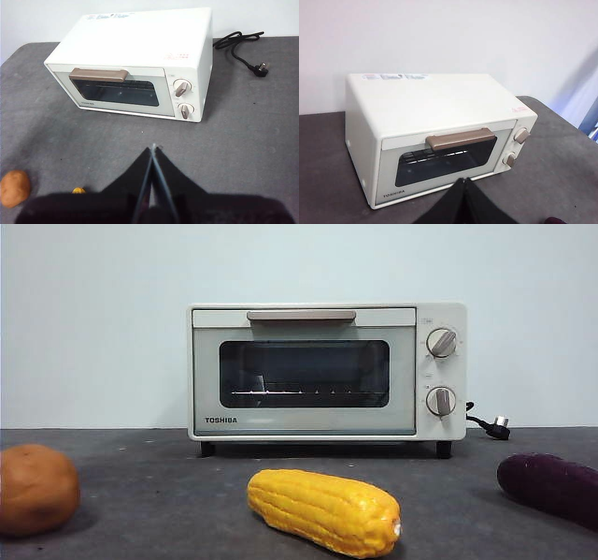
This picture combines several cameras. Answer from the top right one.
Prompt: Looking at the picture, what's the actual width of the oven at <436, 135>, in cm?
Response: 26.7cm

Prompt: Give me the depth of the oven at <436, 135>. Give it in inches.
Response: 17.3in

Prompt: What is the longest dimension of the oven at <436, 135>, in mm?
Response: 403mm

